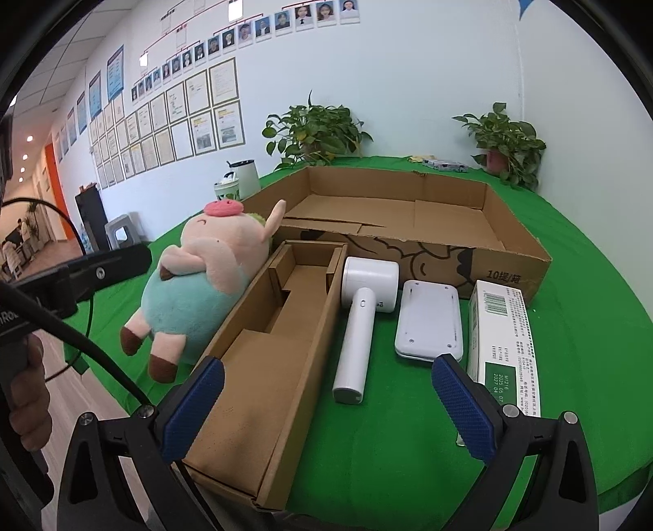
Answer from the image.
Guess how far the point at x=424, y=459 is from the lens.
14.9 cm

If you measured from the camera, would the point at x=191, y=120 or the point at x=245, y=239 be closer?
The point at x=245, y=239

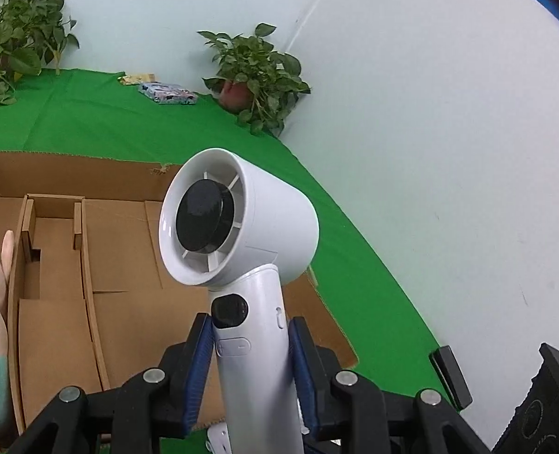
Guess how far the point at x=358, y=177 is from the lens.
82.9 cm

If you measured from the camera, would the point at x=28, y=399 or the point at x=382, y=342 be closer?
The point at x=28, y=399

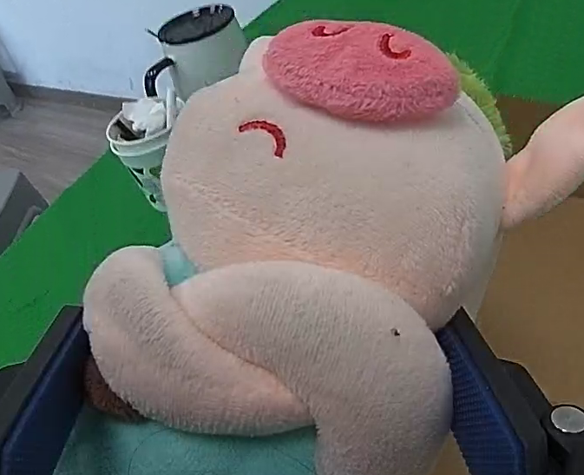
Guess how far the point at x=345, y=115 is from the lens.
11.0 cm

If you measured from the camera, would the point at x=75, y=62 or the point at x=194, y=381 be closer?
The point at x=194, y=381

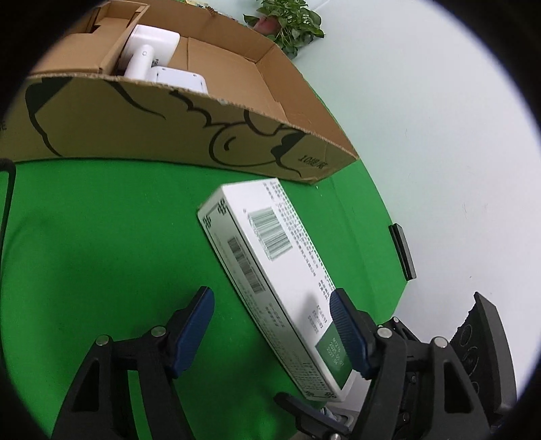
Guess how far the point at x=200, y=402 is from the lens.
9.0 cm

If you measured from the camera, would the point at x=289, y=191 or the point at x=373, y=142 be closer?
The point at x=289, y=191

